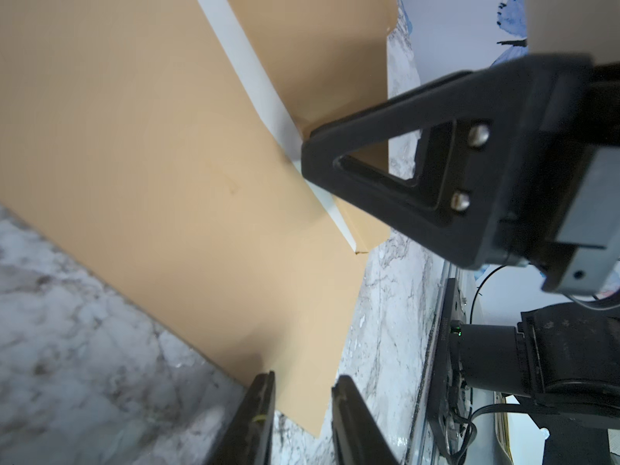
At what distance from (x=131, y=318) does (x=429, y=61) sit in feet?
1.861

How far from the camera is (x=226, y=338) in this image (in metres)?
0.089

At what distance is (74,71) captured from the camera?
6.1cm

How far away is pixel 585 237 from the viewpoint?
0.069 meters

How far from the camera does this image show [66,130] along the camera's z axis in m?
0.060

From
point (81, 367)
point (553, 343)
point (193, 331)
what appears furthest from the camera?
point (553, 343)

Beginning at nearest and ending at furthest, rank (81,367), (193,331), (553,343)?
(81,367)
(193,331)
(553,343)

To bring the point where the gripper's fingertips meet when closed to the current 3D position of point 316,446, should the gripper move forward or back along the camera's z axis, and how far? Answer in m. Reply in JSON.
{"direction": "forward", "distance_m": 0.024}

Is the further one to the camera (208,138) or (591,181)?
(208,138)

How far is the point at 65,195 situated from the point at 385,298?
0.638 ft

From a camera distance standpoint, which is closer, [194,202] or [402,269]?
[194,202]

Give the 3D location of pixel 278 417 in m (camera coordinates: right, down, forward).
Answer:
(-0.013, 0.070, 0.103)

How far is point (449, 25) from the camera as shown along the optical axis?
17.32 inches

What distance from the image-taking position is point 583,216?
0.221 feet

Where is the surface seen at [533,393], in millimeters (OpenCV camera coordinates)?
(192, 131, 230)

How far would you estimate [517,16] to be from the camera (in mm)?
400

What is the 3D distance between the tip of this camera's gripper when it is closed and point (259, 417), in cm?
2.6

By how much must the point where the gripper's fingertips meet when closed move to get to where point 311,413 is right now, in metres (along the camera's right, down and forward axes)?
(0.004, 0.026, 0.025)

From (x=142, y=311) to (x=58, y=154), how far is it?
41 mm

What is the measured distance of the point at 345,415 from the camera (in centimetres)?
7.2

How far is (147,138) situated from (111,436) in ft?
0.237

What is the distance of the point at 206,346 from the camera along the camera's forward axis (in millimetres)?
84

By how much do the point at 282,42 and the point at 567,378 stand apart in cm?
30.2

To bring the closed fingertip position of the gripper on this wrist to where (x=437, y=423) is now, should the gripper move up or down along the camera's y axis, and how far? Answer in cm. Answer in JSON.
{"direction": "down", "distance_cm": 10.4}

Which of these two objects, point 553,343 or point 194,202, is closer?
point 194,202

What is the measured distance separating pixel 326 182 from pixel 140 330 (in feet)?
0.260

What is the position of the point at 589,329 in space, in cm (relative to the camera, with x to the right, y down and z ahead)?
(23.5, 7.6, 22.6)
